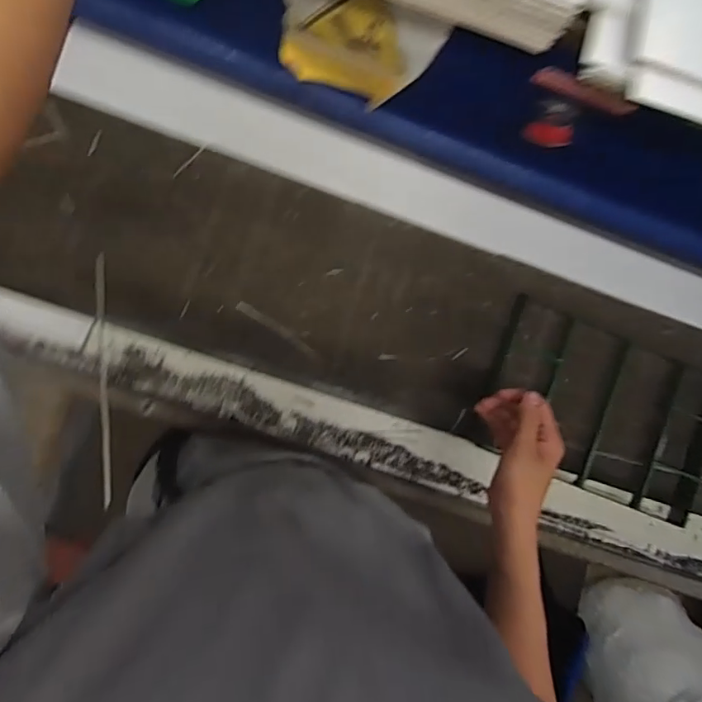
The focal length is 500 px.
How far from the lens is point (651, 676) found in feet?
5.056

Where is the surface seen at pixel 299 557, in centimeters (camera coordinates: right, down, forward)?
(-3.4, 12.4, 32.8)

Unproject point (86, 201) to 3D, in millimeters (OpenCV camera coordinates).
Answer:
(-326, -187, 581)

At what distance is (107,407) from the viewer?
1.987 ft

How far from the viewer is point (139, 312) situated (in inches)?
23.85

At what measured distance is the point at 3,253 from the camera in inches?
21.78

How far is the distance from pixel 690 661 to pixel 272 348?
1682mm

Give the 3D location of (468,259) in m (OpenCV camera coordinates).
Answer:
(0.151, -0.125, 0.651)

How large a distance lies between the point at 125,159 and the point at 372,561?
52.5cm

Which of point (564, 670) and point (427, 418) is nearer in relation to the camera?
point (427, 418)

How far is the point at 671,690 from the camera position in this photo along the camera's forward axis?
5.006 feet

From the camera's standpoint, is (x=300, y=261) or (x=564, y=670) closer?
(x=300, y=261)

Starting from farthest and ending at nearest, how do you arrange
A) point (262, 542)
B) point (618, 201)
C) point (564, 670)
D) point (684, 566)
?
point (564, 670)
point (684, 566)
point (618, 201)
point (262, 542)

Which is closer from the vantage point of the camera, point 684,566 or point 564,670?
point 684,566

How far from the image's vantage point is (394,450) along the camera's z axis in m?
0.691

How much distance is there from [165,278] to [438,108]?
37.2 centimetres

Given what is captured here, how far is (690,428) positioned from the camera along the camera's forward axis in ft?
2.355

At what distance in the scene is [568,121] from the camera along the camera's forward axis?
1.335 feet

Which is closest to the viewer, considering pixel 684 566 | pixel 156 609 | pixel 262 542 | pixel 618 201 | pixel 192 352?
pixel 156 609

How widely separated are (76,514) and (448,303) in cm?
51.7

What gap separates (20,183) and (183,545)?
48.6 centimetres

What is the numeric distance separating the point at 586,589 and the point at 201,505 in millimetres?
1645

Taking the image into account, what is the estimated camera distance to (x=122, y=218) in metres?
0.586
